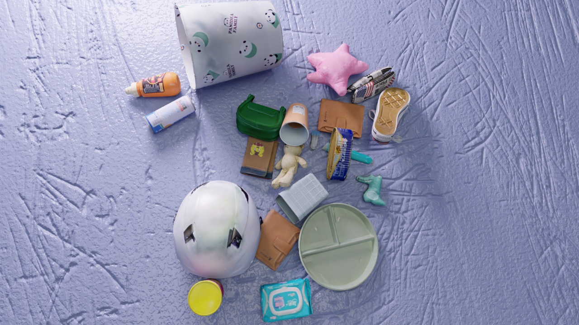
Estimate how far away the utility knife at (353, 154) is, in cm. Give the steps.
Edges: (323, 145), (372, 160)
Actual span across the line of sight ≈ 14.6 cm
Apparent span = √((372 - 323)² + (160 - 145)²) = 51 px
Focal length ≈ 420 px
Depth = focal length × actual span / apparent span = 420 × 14.6 / 51 = 120.2 cm
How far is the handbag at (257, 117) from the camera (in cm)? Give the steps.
Edges: (236, 110), (280, 126)
Actual span across the line of sight ≈ 13.1 cm
Apparent span = √((280 - 236)² + (126 - 110)²) = 47 px
Depth = focal length × actual span / apparent span = 420 × 13.1 / 47 = 117.1 cm
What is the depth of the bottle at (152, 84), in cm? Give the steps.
Edges: (125, 89), (180, 86)
Actual span across the line of sight ≈ 15.6 cm
Apparent span = √((180 - 125)² + (89 - 86)²) = 55 px
Depth = focal length × actual span / apparent span = 420 × 15.6 / 55 = 119.1 cm
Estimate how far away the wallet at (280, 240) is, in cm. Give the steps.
Edges: (288, 220), (258, 259)
Actual span across the line of sight ≈ 13.1 cm
Apparent span = √((288 - 258)² + (259 - 220)²) = 49 px
Depth = focal length × actual span / apparent span = 420 × 13.1 / 49 = 112.3 cm
